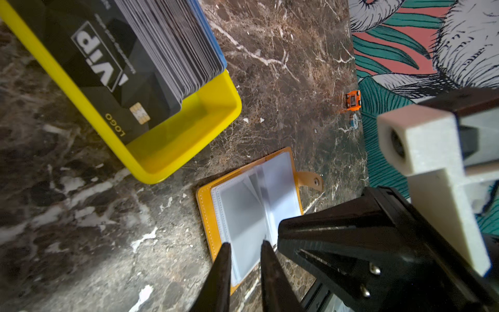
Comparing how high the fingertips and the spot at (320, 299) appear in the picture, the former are higher.
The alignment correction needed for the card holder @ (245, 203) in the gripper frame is 0.3 centimeters to the right and 4.2 centimeters down.
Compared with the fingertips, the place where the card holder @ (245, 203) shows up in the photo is higher.
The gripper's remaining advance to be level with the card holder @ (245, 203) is 8.1 centimeters.
